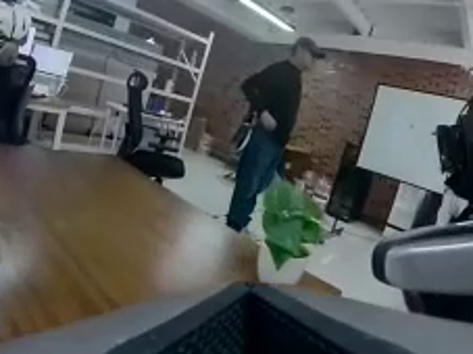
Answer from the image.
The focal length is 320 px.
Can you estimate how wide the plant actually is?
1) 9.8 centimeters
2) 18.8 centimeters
1
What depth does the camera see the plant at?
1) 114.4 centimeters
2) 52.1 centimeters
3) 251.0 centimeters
2
